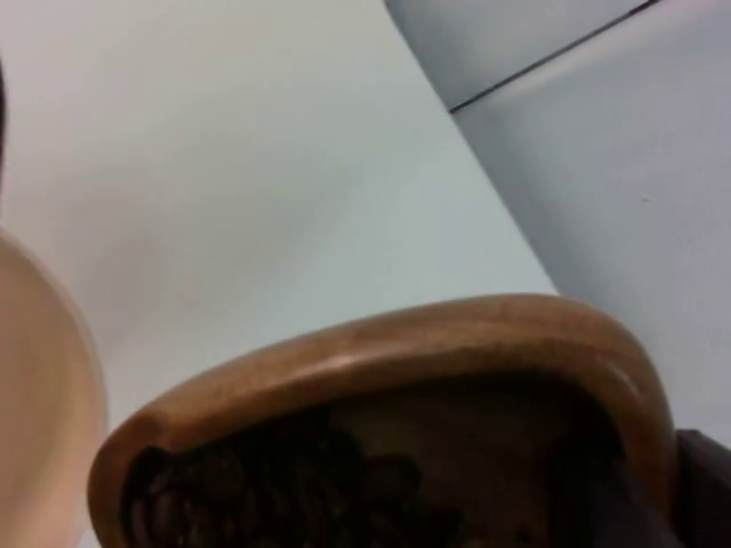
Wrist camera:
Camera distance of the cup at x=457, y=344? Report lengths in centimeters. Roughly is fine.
It's about 9 centimetres away.
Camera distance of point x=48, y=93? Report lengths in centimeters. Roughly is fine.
It's about 34 centimetres away.
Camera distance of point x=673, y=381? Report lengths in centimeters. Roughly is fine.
It's about 54 centimetres away.
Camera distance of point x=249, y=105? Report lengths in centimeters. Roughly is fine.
It's about 40 centimetres away.
